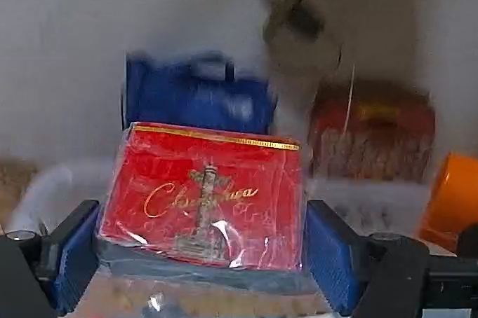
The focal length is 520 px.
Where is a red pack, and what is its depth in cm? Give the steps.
Pixel: (206, 199)
Edge pixels: (112, 186), (304, 209)
Size in pixels = √((304 - 112)² + (209 - 186)²) = 193 px
Physical size ≈ 5.1 cm
Distance = focal length · physical size / size in pixels = 520 · 5.1 / 193 = 13.7 cm
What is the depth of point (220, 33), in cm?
95.4
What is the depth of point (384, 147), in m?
1.009
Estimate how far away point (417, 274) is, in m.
0.087
